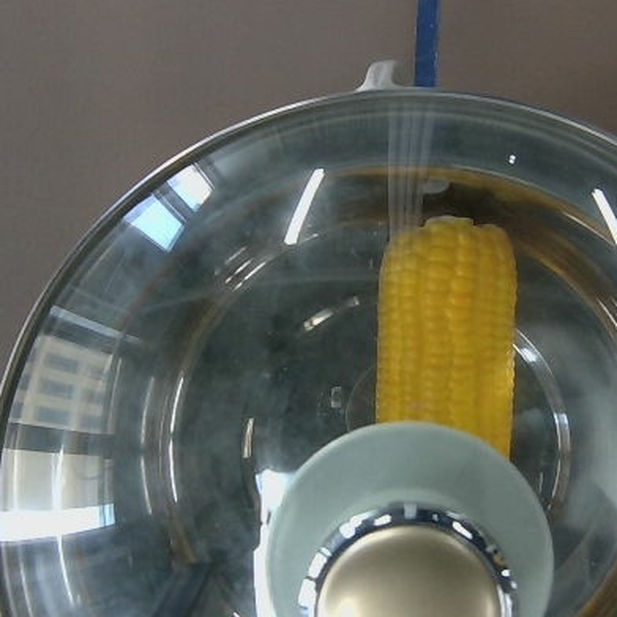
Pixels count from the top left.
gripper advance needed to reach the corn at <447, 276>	89 millimetres
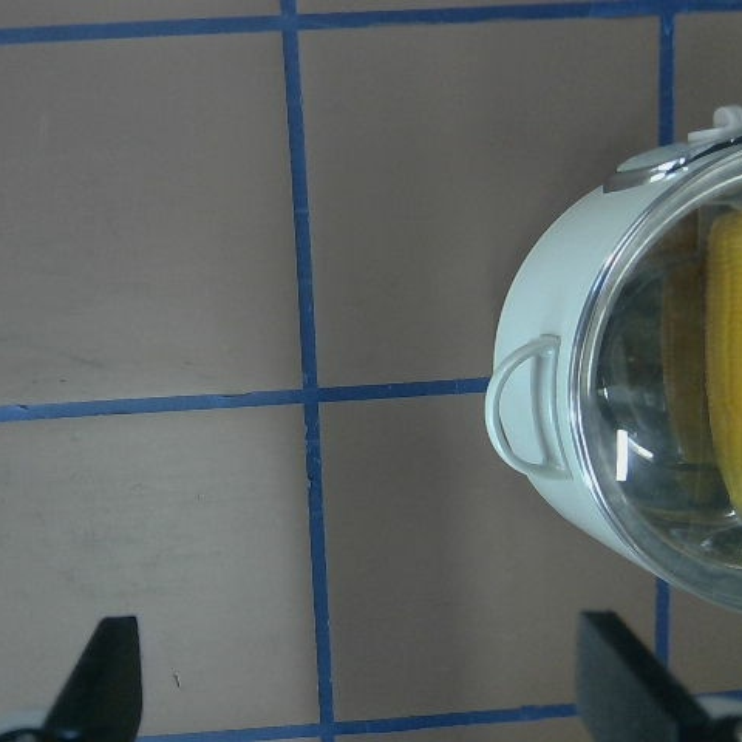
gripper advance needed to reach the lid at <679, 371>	273 millimetres
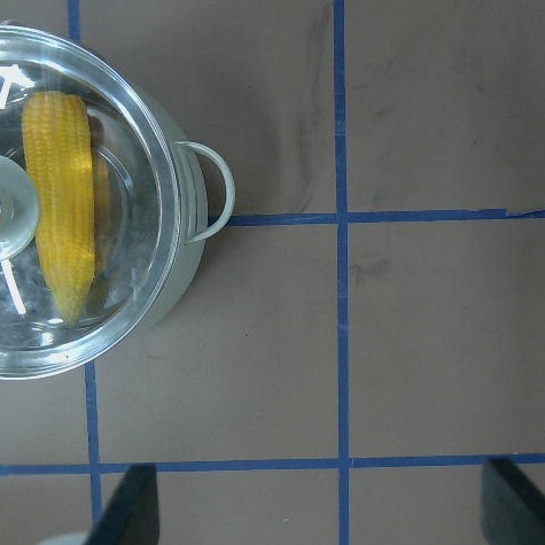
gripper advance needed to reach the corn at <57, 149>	226 millimetres
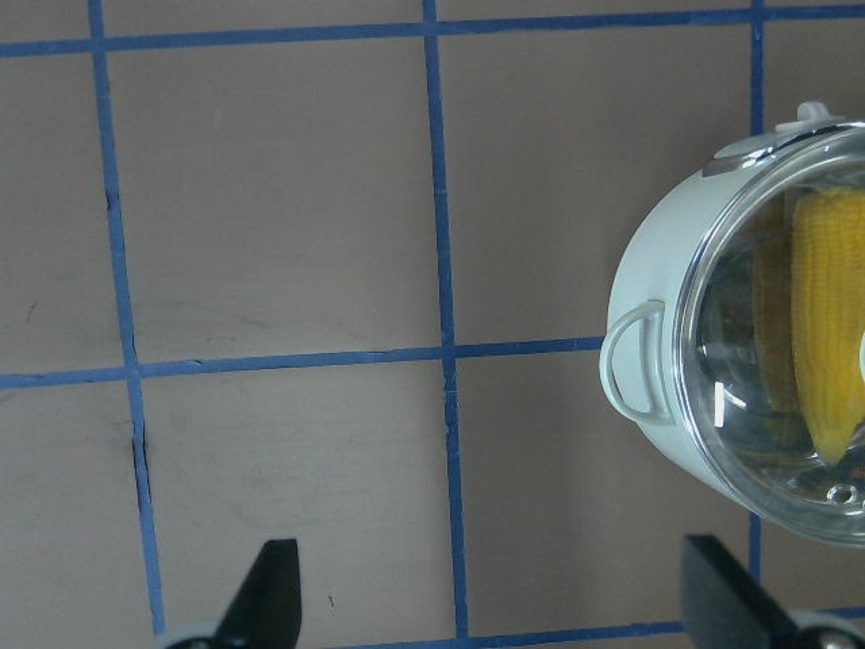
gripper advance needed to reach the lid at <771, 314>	275 millimetres
